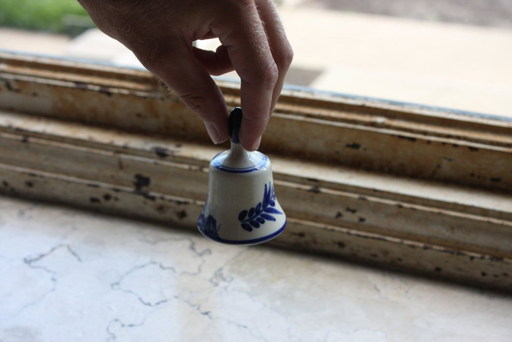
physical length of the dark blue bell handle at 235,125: 21 millimeters.
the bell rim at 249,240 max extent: 49 millimeters.
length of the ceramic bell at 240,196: 85 millimeters.
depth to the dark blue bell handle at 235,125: 425 millimeters.
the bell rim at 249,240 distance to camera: 453 millimeters.
